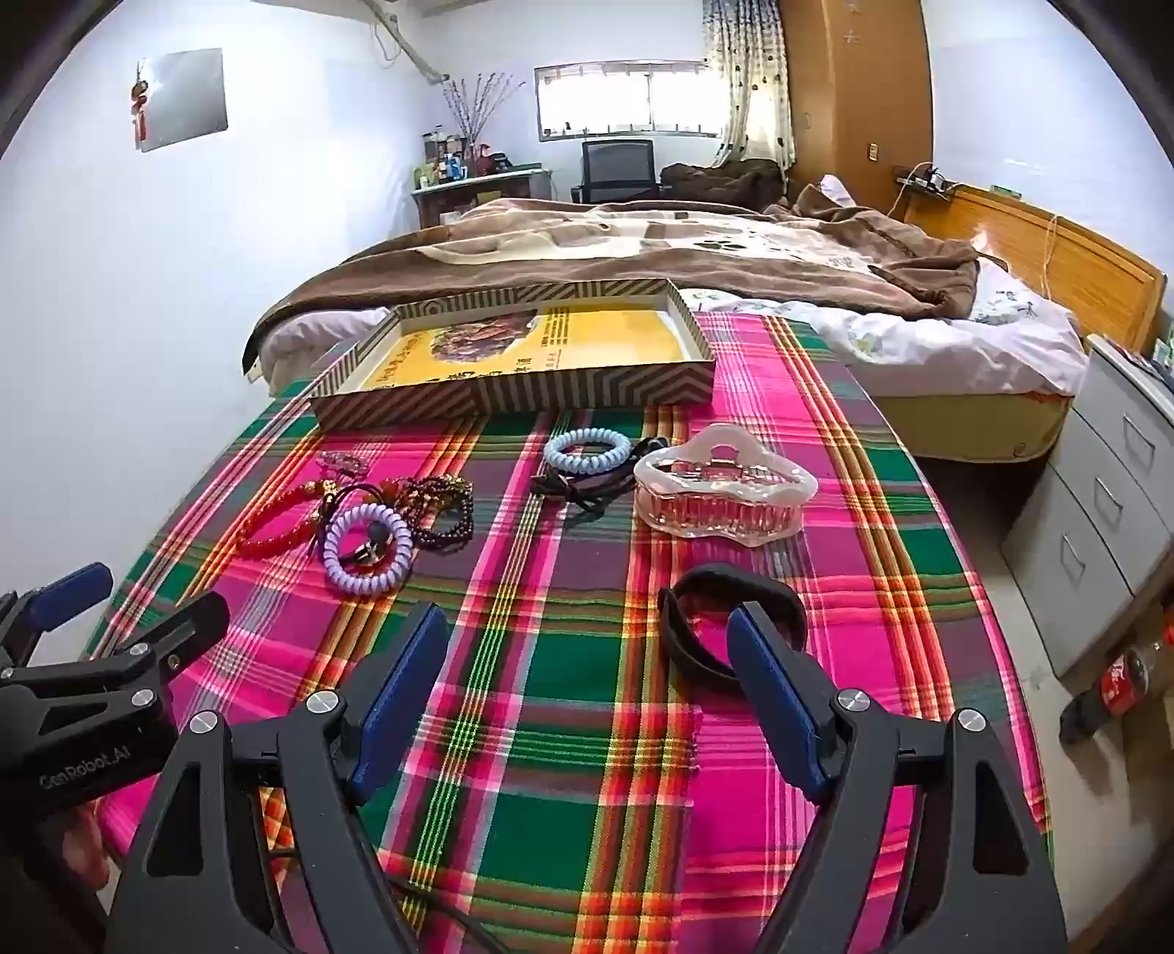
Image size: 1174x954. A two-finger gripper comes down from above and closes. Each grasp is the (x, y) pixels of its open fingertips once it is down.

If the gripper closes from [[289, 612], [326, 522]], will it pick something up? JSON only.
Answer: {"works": false, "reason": "misses"}

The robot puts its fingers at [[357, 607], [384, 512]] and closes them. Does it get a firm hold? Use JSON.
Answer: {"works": true}

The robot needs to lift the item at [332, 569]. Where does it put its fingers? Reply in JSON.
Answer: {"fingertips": [[316, 591], [425, 525]]}

